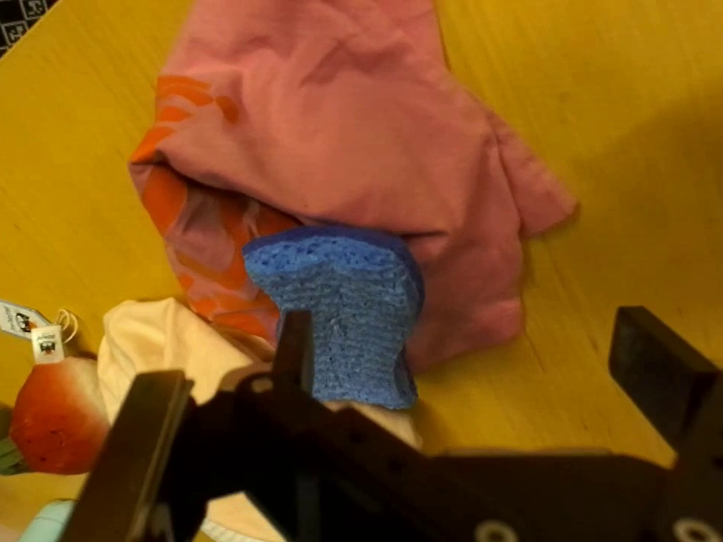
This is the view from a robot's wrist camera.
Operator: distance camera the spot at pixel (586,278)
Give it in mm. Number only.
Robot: 280
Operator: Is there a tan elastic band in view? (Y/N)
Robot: N
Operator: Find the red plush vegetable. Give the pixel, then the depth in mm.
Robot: (57,421), 365 mm
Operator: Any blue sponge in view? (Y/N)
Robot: Y
